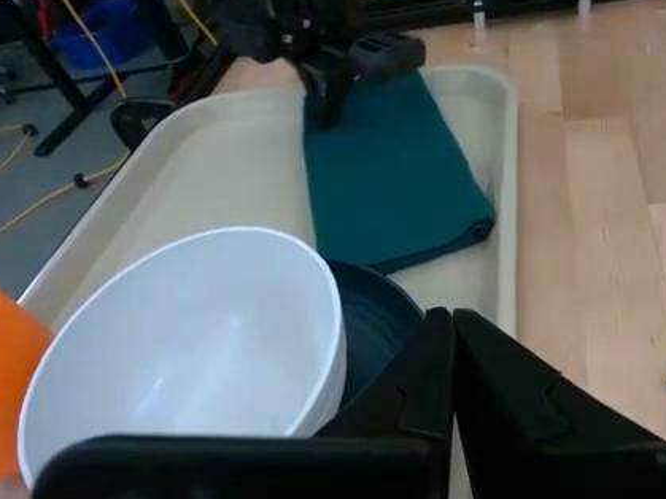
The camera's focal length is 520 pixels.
- Does the point at [232, 143] fall at a range of less than 20 centimeters from the camera?
- no
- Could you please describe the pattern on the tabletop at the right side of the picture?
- Light wood grain
- Estimate how far from the lens the point at [94, 153] is. Roughly is fine. Answer in a sentence.
- It's 266 centimeters away.
- Report the depth value at the napkin located at [390, 178]. Roughly is fine. Answer in a sentence.
- That's 39 centimeters.
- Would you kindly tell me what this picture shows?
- A white bowl is tilted in front of a black gripper, above a pale tray holding a dark blue dish and a folded teal cloth, with another dark mechanical gripper touching the cloth.
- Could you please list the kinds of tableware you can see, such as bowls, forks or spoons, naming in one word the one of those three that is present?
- Bowls
